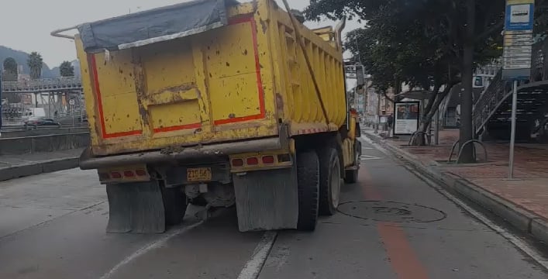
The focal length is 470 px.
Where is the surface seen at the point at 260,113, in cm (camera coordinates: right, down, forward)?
(-16, -29, 526)

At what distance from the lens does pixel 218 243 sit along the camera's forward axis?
19.2ft

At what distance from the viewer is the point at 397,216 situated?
24.5 ft

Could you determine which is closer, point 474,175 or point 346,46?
point 474,175

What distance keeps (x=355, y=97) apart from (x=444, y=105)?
77.5ft

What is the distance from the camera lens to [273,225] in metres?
5.76

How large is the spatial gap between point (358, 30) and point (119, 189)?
30.0m

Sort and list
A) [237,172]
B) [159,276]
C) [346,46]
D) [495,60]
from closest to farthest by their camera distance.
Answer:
1. [159,276]
2. [237,172]
3. [495,60]
4. [346,46]

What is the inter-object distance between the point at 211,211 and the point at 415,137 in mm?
18179

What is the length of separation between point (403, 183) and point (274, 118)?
7.09 metres

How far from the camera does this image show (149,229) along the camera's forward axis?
637cm

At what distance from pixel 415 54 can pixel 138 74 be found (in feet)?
48.5

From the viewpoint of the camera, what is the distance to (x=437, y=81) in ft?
77.5

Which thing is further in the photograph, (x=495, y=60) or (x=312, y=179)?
(x=495, y=60)

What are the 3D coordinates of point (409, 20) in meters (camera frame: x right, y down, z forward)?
(4.23, -3.71, 14.73)

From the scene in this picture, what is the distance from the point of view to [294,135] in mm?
5383

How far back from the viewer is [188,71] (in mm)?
5516

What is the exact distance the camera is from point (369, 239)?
6.06 meters

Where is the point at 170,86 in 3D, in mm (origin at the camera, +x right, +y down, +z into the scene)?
(-1227, -627, 5578)

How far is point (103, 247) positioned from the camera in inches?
228

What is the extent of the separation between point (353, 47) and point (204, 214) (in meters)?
27.8

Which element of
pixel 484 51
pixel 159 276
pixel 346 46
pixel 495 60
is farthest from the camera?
pixel 346 46

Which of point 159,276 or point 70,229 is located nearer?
point 159,276
